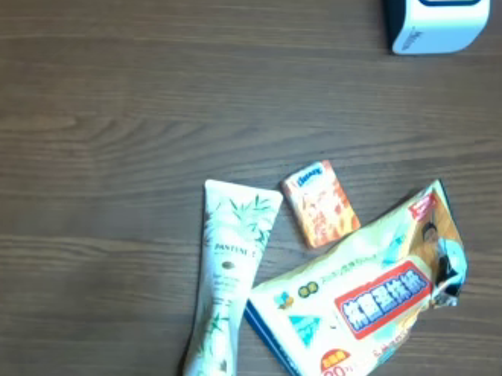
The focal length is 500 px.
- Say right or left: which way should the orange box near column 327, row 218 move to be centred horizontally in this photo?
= left
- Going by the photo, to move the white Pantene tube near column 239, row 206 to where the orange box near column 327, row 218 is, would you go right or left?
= right
